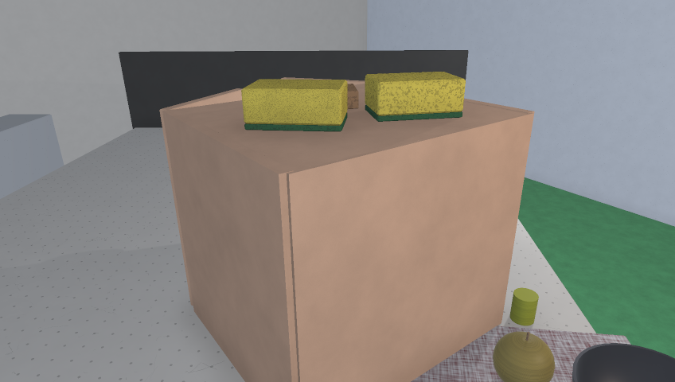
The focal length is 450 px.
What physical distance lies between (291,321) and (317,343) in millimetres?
41

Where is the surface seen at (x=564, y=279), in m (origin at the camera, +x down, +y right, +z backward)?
(0.423, 1.082, -2.164)

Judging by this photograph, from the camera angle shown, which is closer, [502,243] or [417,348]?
[417,348]

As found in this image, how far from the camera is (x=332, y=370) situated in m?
0.432

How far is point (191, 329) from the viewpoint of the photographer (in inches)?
24.17

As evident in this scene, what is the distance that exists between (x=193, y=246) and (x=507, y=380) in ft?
1.302

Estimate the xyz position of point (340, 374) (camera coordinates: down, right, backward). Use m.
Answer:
(0.178, 0.003, -0.442)

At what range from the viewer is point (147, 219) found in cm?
93.1

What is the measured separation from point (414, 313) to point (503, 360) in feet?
0.372

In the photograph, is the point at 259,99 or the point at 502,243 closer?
the point at 259,99

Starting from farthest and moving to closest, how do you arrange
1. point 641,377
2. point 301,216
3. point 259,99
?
point 641,377
point 259,99
point 301,216

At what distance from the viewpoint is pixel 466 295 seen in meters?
0.541

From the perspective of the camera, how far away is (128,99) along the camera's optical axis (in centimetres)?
159.8

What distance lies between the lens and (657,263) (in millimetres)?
2286

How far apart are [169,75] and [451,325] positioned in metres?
1.356

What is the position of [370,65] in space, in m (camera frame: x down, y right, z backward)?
(-0.413, 0.109, -1.497)

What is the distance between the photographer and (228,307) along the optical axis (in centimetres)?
51.2

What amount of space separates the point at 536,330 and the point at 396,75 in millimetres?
383

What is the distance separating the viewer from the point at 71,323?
2.058 ft

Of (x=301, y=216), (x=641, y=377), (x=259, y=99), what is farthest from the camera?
(x=641, y=377)

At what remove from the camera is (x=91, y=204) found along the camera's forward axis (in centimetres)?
100.2

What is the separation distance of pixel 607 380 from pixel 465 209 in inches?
9.73

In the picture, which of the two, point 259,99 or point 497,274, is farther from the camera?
point 497,274
